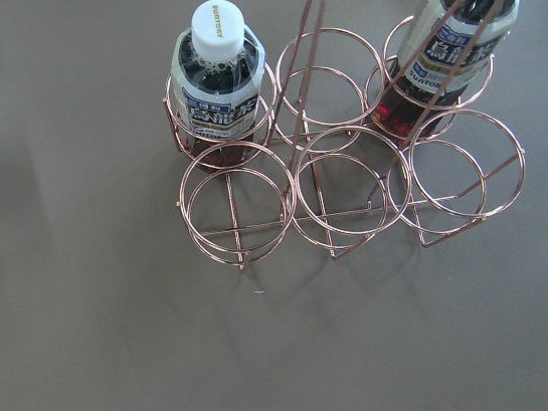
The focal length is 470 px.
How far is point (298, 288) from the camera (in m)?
0.443
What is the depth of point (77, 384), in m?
0.424
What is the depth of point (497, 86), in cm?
48.9
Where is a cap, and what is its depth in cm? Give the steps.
Location: (218, 20)
Edges: (191, 30), (243, 30)
Span in the image = 243 - 191 = 52 px
Actual span: about 3.0 cm
Depth = focal length * actual span / span in the image = 470 * 3.0 / 52 = 27.1 cm
